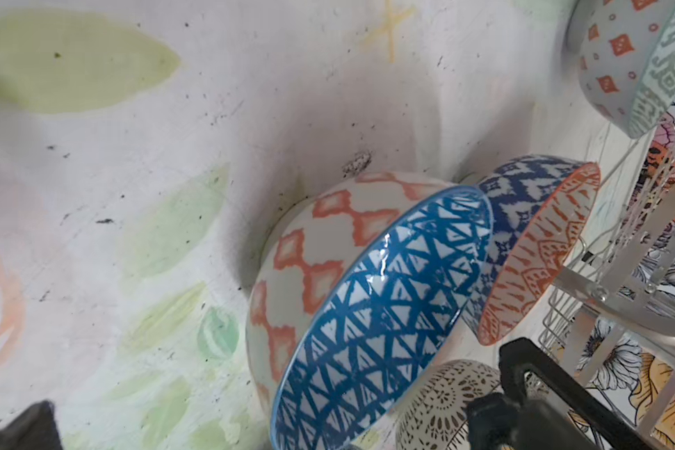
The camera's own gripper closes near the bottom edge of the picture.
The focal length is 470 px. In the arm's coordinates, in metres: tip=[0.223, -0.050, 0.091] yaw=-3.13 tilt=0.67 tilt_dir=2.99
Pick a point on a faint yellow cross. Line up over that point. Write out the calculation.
Faint yellow cross: pixel (393, 16)
Going straight down, the gripper lands at: (123, 218)
Gap right in the image ≈ 0.117 m
Gap up in the image ≈ 0.039 m
Image right, in the arm's axes = (cos(yaw), sin(yaw)) = (cos(-3.13), sin(-3.13)) = (-1.000, -0.012)
Image up, in the arm's axes = (-sin(yaw), cos(yaw)) = (0.012, -1.000)
Move = gap right × image right + gap up × image up = 0.117 × (-1.000, -0.012) + 0.039 × (0.012, -1.000) = (-0.117, -0.040) m
New position = tip + move = (0.223, -0.050) + (-0.117, -0.040) = (0.106, -0.090) m
Distance to move = √((-0.117)² + (-0.040)²) = 0.124 m
Lined up before the move (within 0.02 m)? 0.124 ≥ 0.02, so no
